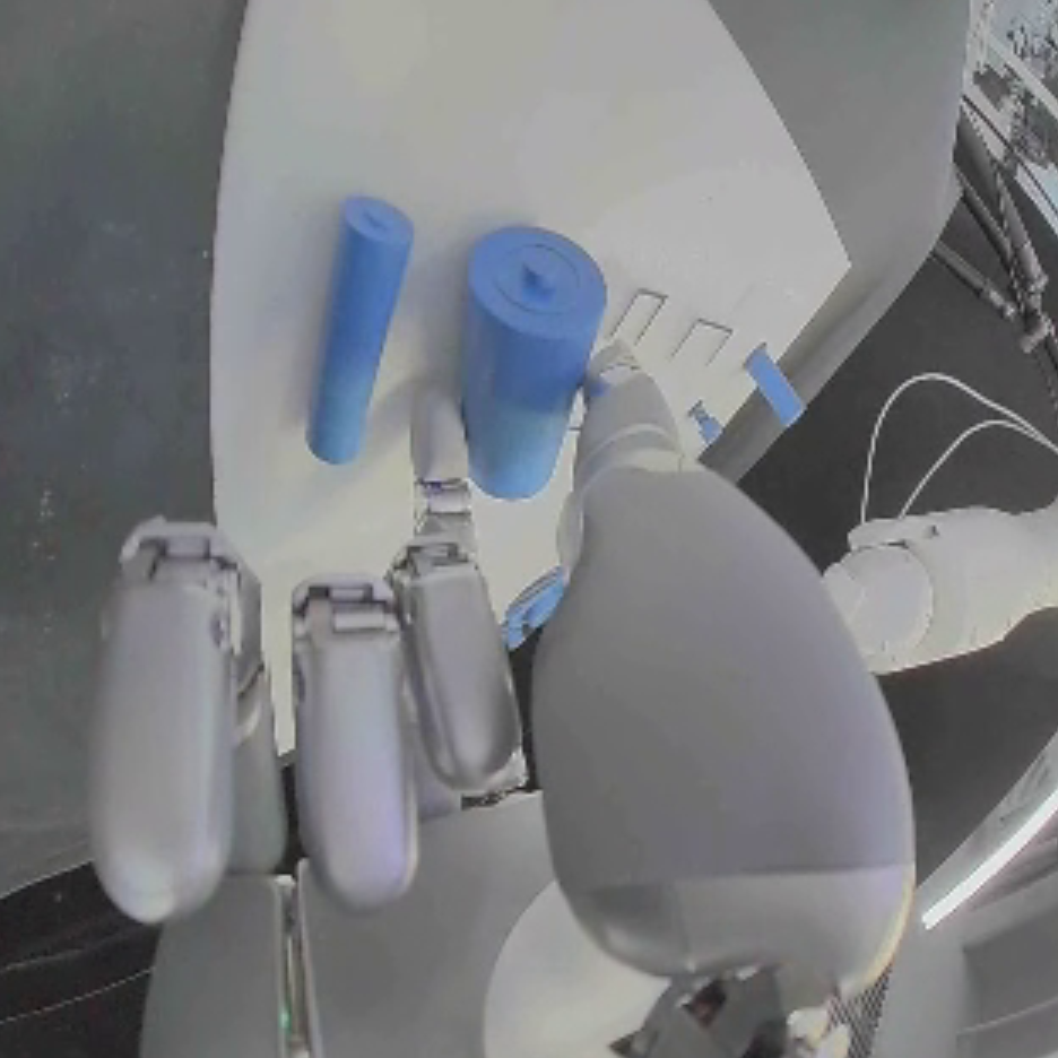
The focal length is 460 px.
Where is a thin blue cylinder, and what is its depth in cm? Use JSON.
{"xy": [357, 330], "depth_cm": 8.4}
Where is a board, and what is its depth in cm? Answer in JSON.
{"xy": [520, 25], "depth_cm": 6.9}
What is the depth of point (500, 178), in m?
0.094
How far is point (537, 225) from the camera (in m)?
0.111
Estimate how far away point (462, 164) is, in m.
0.087
